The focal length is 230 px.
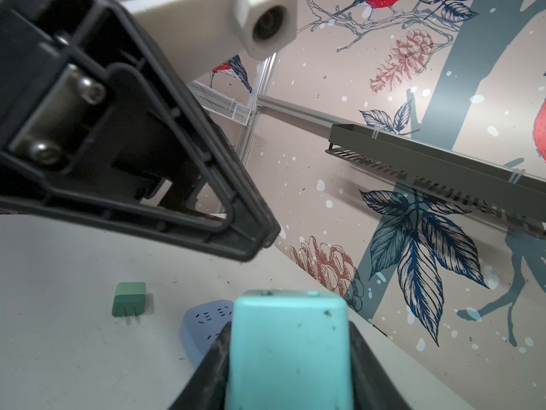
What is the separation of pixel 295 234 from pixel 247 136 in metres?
0.393

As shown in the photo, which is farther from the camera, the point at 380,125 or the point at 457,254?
the point at 380,125

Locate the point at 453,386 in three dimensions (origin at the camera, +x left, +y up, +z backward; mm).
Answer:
(-396, -372, -478)

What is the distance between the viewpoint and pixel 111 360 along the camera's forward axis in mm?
310

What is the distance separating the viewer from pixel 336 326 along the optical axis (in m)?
0.074

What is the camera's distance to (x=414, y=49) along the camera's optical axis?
1.805 ft

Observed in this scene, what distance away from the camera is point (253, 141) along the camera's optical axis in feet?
2.917

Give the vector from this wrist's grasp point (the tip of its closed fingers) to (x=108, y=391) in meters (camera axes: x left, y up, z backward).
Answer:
(0.193, -0.150, -0.185)

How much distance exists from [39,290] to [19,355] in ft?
0.345

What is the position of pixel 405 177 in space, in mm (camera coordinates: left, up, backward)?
(-252, 48, -415)

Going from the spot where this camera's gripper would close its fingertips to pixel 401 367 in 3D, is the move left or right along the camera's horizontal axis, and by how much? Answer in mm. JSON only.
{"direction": "right", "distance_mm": 262}

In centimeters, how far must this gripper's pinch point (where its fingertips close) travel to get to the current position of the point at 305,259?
65.2

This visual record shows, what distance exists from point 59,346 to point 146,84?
1.247ft

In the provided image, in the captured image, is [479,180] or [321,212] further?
[321,212]

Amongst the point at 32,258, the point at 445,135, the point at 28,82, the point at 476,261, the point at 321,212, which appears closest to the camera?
the point at 28,82

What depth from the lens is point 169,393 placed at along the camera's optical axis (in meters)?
0.296

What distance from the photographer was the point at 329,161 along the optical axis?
692 millimetres

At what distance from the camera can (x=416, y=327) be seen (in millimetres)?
529

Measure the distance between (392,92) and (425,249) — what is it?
1.263 feet

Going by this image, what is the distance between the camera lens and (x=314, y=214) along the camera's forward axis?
28.24 inches

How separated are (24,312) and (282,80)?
0.804 m

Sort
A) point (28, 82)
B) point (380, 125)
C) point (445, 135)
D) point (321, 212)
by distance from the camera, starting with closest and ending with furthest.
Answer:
point (28, 82)
point (445, 135)
point (380, 125)
point (321, 212)

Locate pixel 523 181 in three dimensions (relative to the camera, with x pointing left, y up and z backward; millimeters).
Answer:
(-455, 40, -381)

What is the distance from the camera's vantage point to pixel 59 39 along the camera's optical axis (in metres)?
0.074

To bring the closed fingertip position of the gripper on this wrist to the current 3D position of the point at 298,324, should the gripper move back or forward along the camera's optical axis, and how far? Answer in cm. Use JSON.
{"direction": "back", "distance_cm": 2.0}

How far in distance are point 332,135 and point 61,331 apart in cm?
54.3

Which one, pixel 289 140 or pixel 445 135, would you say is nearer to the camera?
pixel 445 135
